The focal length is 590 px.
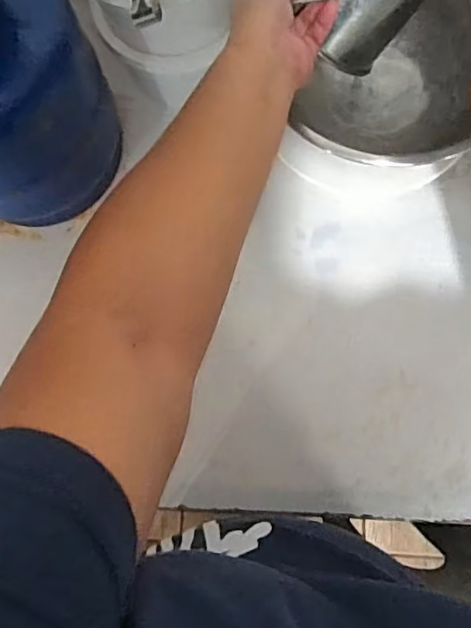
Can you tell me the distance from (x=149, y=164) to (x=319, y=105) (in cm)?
35.3

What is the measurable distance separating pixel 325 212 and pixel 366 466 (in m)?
0.273

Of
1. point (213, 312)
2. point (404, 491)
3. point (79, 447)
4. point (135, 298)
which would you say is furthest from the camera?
point (404, 491)

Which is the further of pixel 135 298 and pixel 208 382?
pixel 208 382

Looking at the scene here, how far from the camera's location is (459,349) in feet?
2.023

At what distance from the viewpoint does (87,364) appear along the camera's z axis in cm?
27.4

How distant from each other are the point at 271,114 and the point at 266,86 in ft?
0.062

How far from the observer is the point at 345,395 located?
617mm

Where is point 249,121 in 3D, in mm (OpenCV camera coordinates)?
(9, -124, 370)

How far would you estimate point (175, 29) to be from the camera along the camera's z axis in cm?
56.0

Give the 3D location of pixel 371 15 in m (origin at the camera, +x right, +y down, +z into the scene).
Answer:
(0.116, -0.254, 0.483)

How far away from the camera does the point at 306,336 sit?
62.7 cm

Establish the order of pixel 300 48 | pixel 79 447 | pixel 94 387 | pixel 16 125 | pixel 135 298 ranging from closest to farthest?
pixel 79 447
pixel 94 387
pixel 135 298
pixel 300 48
pixel 16 125

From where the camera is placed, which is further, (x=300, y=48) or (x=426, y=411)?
(x=426, y=411)

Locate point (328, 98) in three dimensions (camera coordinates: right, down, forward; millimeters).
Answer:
(104, -240, 637)

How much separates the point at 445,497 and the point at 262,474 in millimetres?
187

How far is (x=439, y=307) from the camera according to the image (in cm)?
62.1

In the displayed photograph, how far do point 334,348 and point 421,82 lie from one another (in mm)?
307

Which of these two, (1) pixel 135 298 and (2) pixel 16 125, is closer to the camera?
(1) pixel 135 298

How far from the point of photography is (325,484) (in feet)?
1.993

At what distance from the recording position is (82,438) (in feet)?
0.768

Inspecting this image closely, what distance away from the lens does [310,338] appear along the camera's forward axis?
0.627 m

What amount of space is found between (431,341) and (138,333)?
408 millimetres
